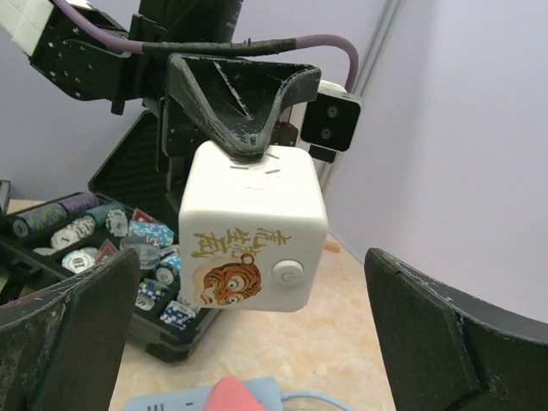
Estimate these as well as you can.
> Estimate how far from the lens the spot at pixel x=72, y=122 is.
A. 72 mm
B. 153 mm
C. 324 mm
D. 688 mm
D.
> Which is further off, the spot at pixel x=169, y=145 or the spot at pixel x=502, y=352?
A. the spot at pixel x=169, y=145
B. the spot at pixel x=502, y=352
A.
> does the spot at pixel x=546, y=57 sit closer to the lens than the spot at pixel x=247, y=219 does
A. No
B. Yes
A.
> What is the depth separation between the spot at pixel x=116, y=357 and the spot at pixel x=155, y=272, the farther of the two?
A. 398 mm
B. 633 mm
A.
